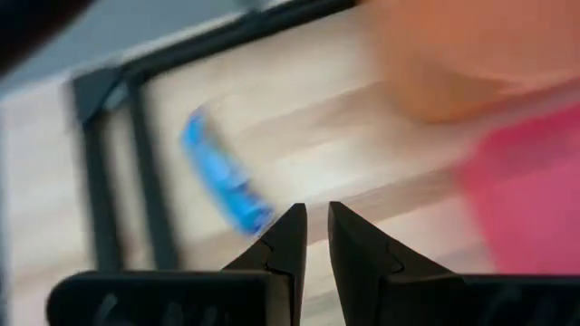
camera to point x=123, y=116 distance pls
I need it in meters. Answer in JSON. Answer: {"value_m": 0.322}
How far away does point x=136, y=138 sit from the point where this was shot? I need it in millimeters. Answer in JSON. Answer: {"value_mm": 309}
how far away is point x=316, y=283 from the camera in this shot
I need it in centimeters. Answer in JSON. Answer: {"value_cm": 26.8}
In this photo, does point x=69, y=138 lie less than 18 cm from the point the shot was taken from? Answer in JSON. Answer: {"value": false}
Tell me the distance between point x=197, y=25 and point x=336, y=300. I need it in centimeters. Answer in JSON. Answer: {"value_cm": 33.4}
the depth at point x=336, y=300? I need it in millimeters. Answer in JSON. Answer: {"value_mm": 263}
